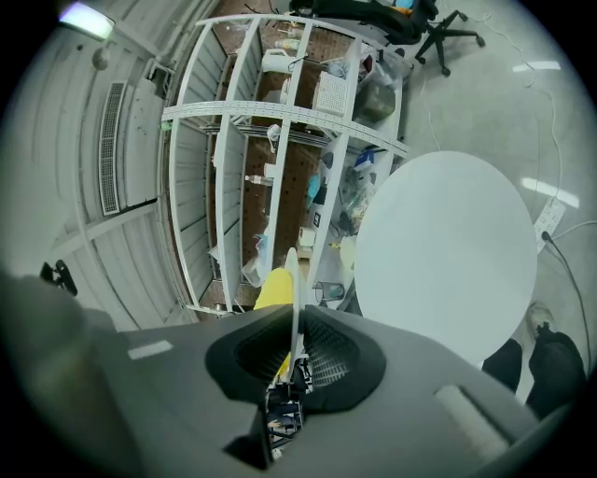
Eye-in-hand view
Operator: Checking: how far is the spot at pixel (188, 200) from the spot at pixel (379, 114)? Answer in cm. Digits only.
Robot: 187.6
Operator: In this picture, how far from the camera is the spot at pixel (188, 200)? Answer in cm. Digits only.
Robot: 112.2
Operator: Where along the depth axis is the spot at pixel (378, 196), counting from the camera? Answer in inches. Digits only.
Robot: 16.1
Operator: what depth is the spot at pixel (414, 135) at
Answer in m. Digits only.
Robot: 0.809
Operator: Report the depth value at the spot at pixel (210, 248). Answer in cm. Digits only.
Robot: 170.1
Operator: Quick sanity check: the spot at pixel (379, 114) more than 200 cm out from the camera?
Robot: No
